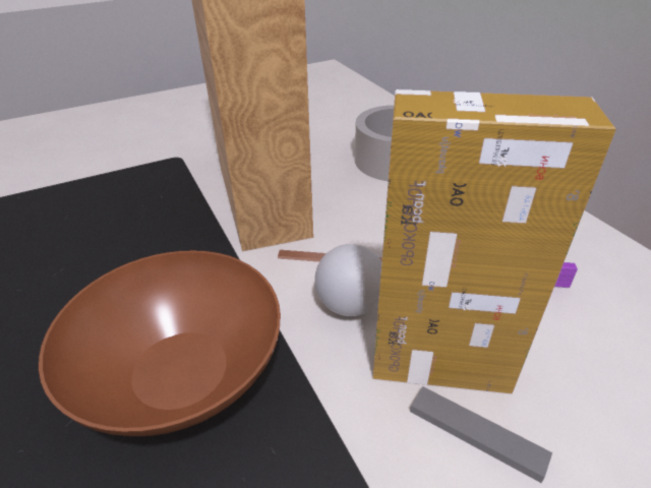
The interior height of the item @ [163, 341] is 4.5 cm.
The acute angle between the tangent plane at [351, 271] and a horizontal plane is 35 degrees.
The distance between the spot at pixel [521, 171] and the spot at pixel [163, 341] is 26.5 cm.
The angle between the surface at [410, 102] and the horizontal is 0 degrees.
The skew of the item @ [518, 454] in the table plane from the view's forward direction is 55 degrees.
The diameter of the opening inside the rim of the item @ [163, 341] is 14.1 cm.
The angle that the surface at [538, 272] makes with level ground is 90 degrees.
